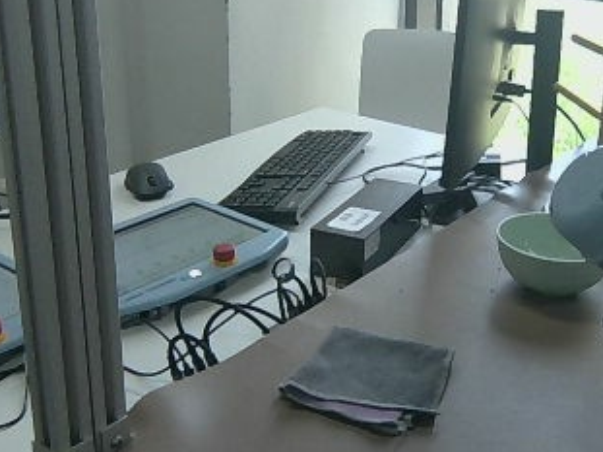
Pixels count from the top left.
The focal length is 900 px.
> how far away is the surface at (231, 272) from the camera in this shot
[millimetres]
1180mm
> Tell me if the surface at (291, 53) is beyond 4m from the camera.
no
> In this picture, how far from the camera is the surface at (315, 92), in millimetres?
2998mm
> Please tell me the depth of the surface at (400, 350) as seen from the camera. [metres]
0.832m
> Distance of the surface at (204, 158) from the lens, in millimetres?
1700mm
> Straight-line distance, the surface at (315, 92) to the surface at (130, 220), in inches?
68.5in
